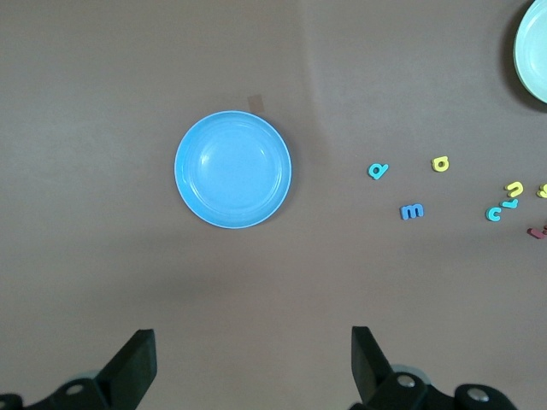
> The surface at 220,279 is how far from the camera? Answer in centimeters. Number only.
61.2
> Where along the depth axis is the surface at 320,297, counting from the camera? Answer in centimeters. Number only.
61.3
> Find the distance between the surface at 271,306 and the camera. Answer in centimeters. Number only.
61.7
